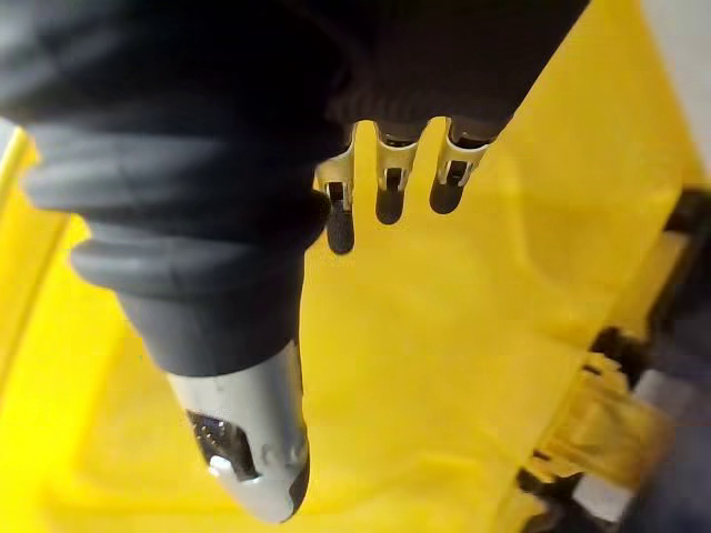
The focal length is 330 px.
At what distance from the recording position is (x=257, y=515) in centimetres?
7.8

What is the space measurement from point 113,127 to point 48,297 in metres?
0.164

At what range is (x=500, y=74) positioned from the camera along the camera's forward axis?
66 millimetres

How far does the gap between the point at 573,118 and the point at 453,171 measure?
201 millimetres

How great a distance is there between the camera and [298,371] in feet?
0.223

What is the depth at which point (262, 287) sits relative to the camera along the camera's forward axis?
0.053 m

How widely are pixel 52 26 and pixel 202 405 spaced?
0.183 feet

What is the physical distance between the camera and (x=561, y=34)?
0.200 ft

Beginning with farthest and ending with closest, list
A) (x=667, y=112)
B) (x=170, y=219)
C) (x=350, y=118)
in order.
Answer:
(x=667, y=112)
(x=350, y=118)
(x=170, y=219)

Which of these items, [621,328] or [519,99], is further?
[621,328]

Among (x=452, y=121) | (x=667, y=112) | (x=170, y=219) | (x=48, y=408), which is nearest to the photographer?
(x=170, y=219)

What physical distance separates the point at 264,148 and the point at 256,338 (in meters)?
0.030

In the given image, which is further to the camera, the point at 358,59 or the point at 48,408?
the point at 48,408

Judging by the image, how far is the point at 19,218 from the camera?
0.152m

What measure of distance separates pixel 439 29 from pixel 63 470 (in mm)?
254

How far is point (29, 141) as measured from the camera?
0.481ft

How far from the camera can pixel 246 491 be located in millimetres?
70

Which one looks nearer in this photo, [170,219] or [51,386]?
[170,219]

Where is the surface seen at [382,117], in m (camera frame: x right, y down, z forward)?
(0.008, -0.037, 0.075)

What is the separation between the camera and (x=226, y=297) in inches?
1.99

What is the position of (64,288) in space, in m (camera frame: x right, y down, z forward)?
(-0.135, 0.003, 0.161)

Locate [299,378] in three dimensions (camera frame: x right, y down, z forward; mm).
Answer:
(-10, 20, 69)
